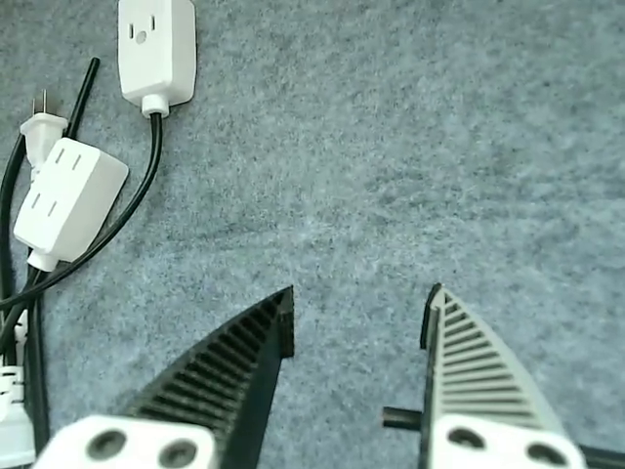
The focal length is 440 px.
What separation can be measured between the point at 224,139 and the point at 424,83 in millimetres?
81

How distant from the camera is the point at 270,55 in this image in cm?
18.5

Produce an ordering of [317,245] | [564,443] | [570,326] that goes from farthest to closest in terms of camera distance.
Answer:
[317,245] > [570,326] > [564,443]

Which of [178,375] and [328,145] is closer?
[178,375]

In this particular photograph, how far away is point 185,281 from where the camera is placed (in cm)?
17.0

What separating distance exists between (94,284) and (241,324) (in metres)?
0.104

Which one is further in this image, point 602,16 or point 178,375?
point 602,16

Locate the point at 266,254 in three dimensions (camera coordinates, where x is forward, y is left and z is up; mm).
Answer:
(161, 14, -9)

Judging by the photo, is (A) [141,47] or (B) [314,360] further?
(A) [141,47]

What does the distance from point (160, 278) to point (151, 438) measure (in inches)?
4.13

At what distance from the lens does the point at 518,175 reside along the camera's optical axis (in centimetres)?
13.9

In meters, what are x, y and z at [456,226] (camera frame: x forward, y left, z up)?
(0.141, -0.048, 0.001)

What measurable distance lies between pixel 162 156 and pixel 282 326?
107 mm

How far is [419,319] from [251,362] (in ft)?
0.197

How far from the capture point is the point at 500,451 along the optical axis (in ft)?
0.237

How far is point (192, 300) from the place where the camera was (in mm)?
166

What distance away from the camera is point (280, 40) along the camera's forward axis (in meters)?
0.185

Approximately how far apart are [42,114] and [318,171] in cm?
13.8

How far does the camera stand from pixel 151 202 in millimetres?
187

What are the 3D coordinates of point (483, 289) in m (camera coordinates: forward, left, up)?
(0.133, -0.054, -0.018)

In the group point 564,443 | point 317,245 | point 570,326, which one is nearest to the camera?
point 564,443

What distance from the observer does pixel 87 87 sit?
219 millimetres

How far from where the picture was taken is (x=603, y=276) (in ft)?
0.405
